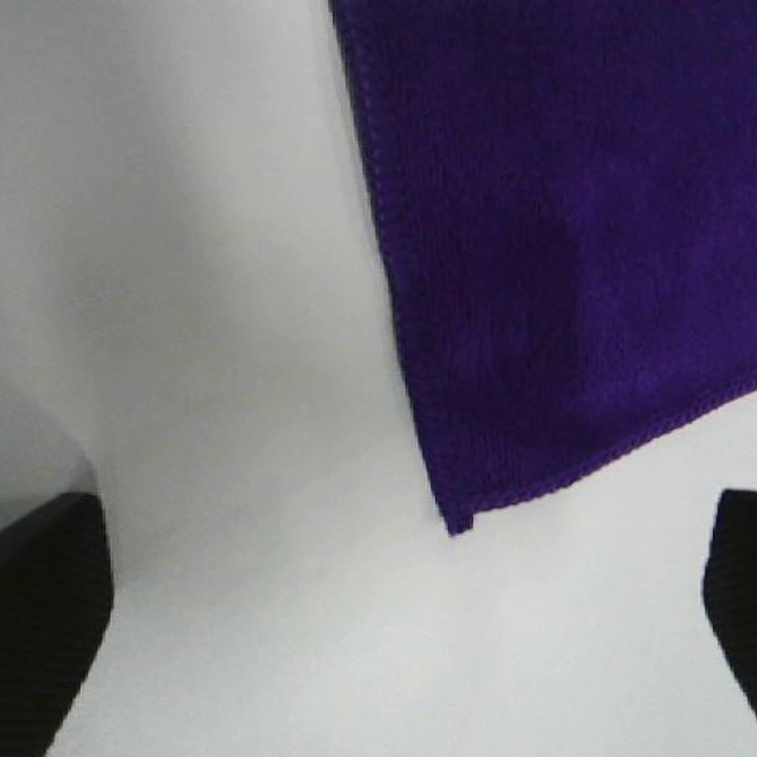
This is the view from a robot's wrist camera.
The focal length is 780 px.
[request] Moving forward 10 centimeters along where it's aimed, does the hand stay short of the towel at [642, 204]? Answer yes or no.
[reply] no
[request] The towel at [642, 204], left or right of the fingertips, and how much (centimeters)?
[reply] Seen from the wrist camera, the towel at [642, 204] is offset from the fingertips by 4.6 centimeters right.
